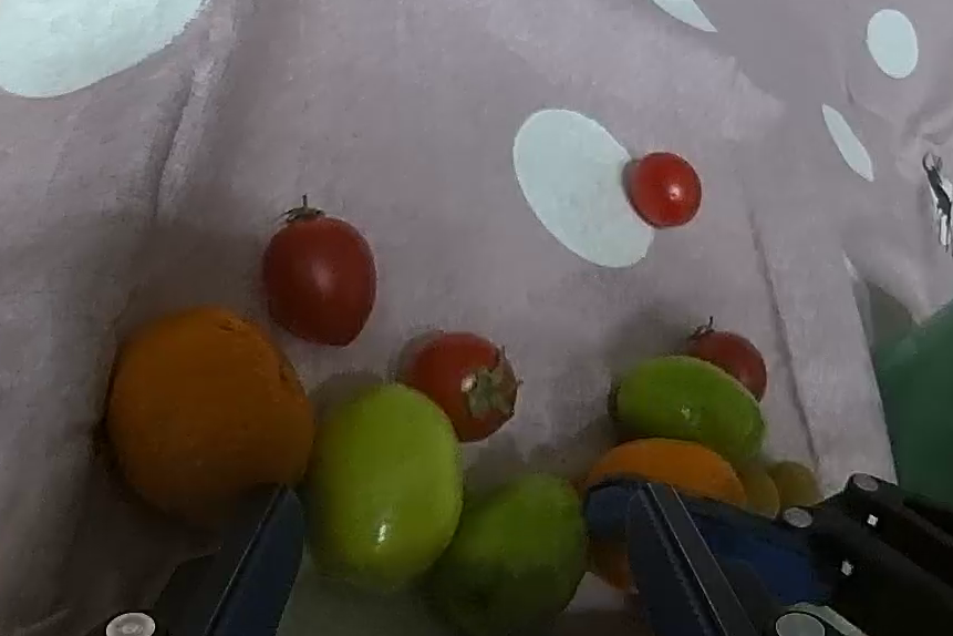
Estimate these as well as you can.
Cropping in from just one edge, from which edge, bottom or top, would the small orange located at (x=208, y=413) survive longer than the dark red tomato located at (x=319, y=278)? top
Suppose a gust pushed the small orange located at (x=208, y=413) leftward in the camera's view. Would that bring it nearer to the smooth green oval fruit located at (x=387, y=489) side to side? no
If a printed copy of the photo were rotated by 180 degrees once, where would the dark red tomato located at (x=319, y=278) be, right or left? right
If crop_x is updated from the smooth green oval fruit located at (x=387, y=489)'s center x to the small orange located at (x=208, y=413)'s center x, does the crop move toward the right or left? left
Which side of centre, left or right, is the only one the dark red tomato located at (x=319, y=278) is absent from? right
